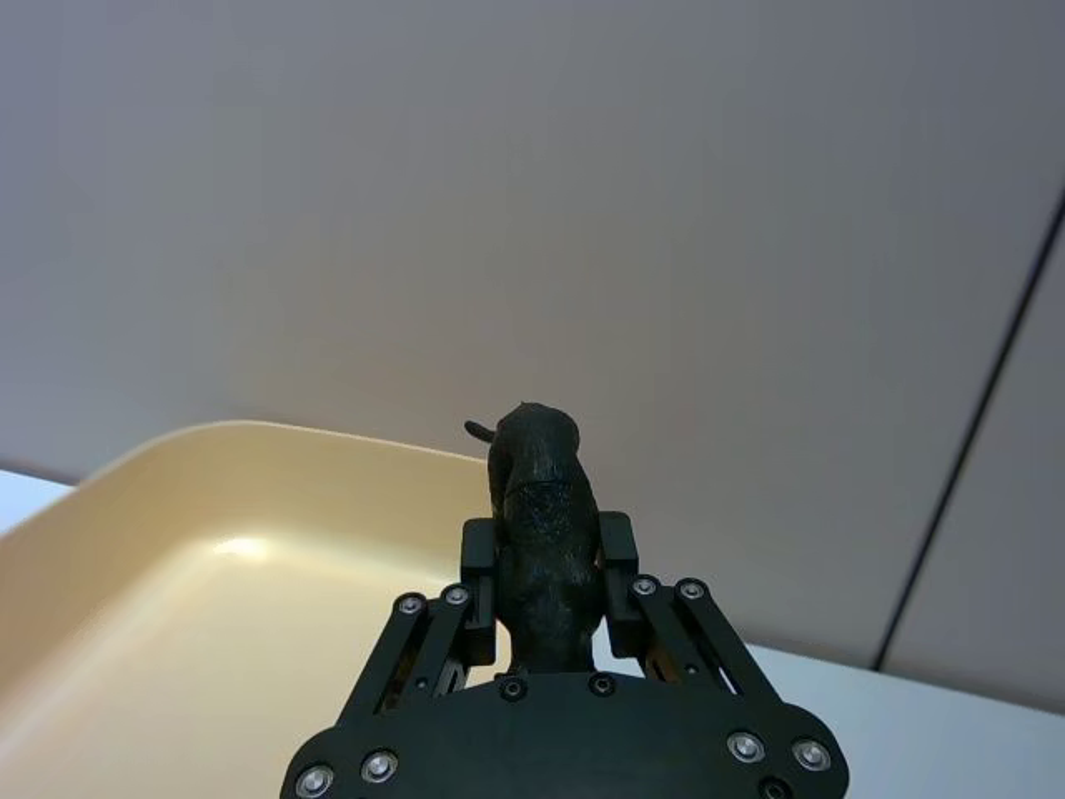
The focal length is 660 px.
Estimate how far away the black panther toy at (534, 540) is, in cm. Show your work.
Real size ≈ 2.5 cm
Edges: (500, 546), (597, 530)
Apparent size = √((597 - 500)² + (546 - 530)²) = 98 px
Depth = focal length · real size / apparent size = 660 · 2.5 / 98 = 16.8 cm
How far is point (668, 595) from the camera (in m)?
0.150
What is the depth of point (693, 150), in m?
0.269
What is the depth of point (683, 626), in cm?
14.6
